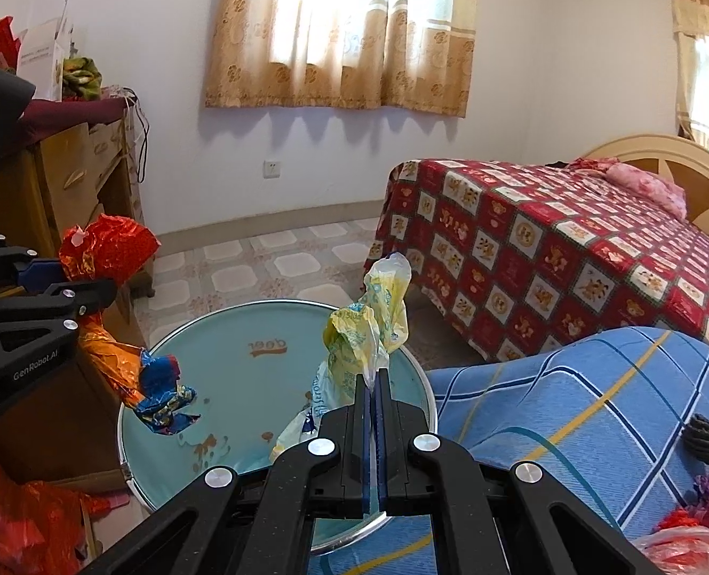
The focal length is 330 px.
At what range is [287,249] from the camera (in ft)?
5.36

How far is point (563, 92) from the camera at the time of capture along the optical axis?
1.98 meters

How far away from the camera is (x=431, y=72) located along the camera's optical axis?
1.62 meters

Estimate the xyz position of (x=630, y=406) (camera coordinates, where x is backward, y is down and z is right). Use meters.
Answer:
(-0.188, 0.097, 0.228)

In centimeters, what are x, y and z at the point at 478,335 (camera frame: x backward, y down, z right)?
(-87.4, 13.3, 34.8)

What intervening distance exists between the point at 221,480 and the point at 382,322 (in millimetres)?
106

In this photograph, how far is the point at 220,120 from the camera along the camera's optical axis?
1.31 metres

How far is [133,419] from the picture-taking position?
0.604ft

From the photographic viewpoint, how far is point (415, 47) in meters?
1.46

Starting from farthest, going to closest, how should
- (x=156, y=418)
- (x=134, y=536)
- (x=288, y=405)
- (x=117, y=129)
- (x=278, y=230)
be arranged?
(x=278, y=230), (x=117, y=129), (x=288, y=405), (x=156, y=418), (x=134, y=536)

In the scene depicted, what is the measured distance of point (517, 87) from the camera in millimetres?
2011

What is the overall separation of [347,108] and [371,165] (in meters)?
0.40

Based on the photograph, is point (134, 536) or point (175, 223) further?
point (175, 223)

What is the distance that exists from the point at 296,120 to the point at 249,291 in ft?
2.94

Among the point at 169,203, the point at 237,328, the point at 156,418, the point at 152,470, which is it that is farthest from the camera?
the point at 169,203

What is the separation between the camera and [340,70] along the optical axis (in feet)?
4.44

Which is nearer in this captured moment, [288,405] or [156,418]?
[156,418]

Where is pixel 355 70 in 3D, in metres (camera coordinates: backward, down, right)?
(-1.423, -1.111, -0.004)

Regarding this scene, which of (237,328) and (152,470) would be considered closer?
(152,470)

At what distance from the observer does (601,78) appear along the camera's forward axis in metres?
1.63

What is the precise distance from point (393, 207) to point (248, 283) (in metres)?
0.70

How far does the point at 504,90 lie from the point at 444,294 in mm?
2020

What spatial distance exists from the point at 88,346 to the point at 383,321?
0.16m
